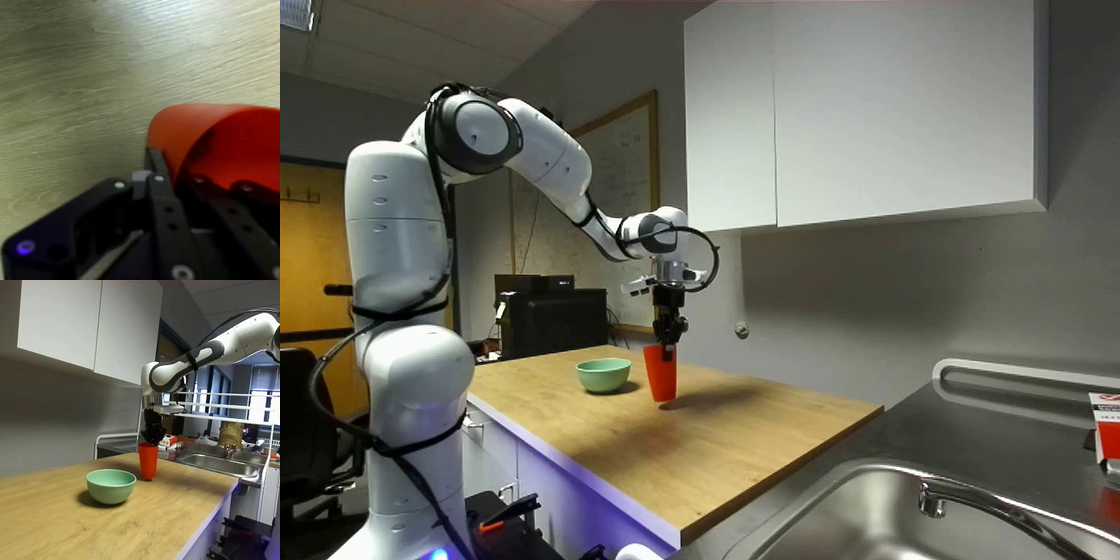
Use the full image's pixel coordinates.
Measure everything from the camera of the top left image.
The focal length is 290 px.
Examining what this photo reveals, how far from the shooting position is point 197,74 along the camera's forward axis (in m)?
0.284

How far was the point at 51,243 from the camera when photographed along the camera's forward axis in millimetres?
88

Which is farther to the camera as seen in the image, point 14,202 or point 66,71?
point 14,202

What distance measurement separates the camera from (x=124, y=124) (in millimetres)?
295

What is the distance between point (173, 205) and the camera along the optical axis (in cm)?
10.6

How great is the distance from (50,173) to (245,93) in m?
0.216

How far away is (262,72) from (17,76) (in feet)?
0.785

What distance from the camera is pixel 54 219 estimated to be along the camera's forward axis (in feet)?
0.327

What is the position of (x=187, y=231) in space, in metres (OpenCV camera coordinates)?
(0.015, 0.029, 0.092)

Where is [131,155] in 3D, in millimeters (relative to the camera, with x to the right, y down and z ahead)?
(-10, 16, 302)

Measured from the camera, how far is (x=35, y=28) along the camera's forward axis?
271mm

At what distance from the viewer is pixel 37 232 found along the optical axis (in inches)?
3.65

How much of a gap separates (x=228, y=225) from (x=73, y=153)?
0.230m

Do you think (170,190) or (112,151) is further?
(112,151)

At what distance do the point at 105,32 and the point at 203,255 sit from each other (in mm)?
236

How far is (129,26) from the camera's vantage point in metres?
0.272
